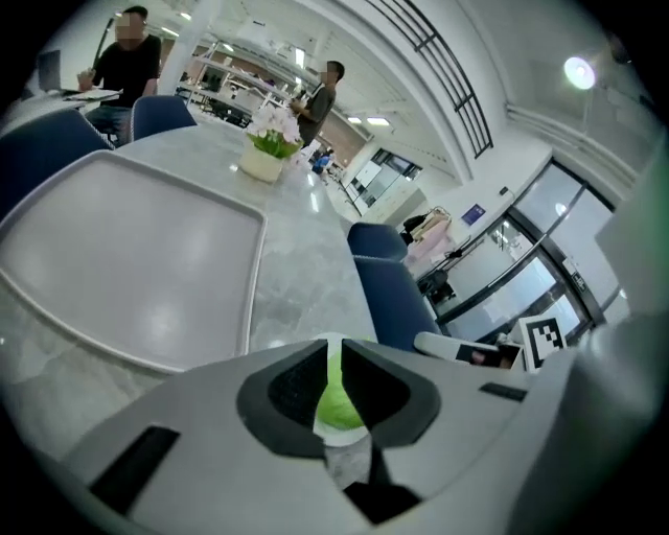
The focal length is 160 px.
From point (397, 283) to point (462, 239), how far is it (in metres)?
2.93

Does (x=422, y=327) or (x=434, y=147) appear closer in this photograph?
(x=422, y=327)

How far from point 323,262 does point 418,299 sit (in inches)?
10.02

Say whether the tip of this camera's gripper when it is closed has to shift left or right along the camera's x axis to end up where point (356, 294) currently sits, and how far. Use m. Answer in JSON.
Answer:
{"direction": "right", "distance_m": 0.052}

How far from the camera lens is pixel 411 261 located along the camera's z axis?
10.197 feet

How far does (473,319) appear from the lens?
2.33 meters

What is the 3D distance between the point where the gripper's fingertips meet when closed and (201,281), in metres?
0.17

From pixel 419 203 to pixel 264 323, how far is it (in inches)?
169.57

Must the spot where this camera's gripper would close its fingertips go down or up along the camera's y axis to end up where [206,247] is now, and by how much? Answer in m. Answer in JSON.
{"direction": "up", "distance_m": 0.077}

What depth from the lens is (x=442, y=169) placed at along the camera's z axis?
10.390ft

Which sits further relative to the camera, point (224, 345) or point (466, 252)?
point (466, 252)

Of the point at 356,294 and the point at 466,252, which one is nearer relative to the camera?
the point at 356,294

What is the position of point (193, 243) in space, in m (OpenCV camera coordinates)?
(-0.181, -0.027, 0.171)

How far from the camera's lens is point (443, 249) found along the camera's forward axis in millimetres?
2691

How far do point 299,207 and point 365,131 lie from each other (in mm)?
7279

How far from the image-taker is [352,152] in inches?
232.12

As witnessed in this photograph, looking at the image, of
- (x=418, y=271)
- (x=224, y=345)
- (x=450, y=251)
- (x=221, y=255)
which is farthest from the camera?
(x=418, y=271)

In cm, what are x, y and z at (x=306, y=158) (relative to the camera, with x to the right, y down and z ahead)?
(-78.4, -340.4, 450.8)

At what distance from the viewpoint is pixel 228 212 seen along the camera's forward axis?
239 millimetres

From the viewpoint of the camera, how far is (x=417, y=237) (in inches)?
111.51

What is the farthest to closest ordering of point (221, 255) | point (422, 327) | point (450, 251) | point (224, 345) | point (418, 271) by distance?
point (418, 271) > point (450, 251) > point (422, 327) > point (221, 255) > point (224, 345)

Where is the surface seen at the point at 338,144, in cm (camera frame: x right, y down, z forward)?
(28.0, -495.4, 565.5)

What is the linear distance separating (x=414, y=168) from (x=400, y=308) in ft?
17.84

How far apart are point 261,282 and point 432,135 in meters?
3.62

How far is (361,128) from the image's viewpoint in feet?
17.00

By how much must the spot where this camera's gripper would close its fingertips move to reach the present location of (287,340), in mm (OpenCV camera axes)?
(-65, 47, 85)

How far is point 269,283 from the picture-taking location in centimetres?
23.3
